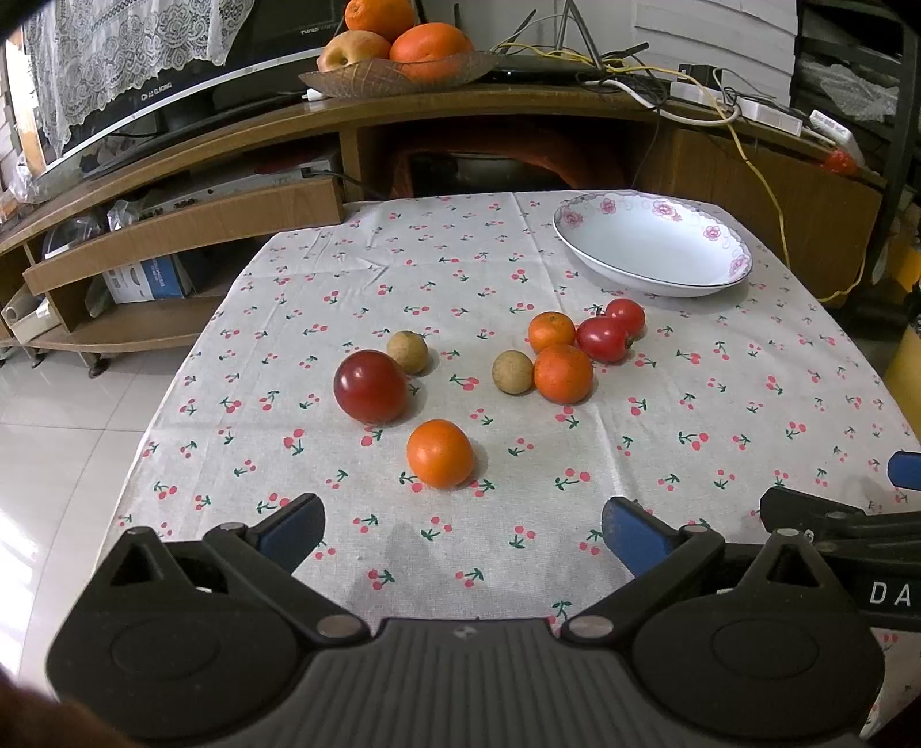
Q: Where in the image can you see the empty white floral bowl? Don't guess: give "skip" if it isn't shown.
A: (654, 245)
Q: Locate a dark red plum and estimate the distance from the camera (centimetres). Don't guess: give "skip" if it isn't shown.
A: (371, 386), 22.7 centimeters
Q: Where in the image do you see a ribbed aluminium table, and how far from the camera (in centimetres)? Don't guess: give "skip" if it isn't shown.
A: skip
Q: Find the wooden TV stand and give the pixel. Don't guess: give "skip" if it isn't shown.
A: (518, 109)
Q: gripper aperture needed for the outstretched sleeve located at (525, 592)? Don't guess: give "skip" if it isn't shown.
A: skip
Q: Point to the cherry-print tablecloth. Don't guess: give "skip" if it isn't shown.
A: (720, 401)
